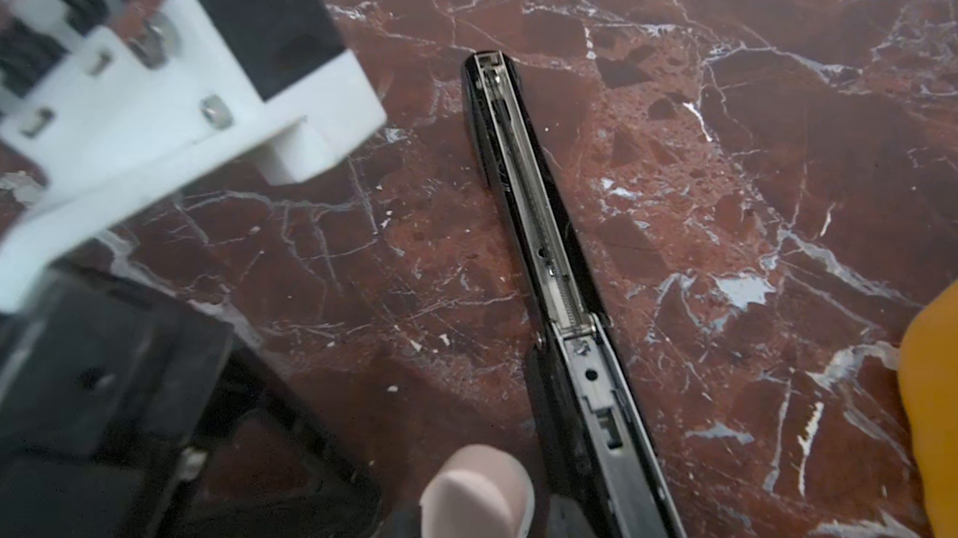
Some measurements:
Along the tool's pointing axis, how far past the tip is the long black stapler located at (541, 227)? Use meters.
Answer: 0.104 m
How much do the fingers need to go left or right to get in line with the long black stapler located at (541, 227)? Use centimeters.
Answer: right: 2.6 cm
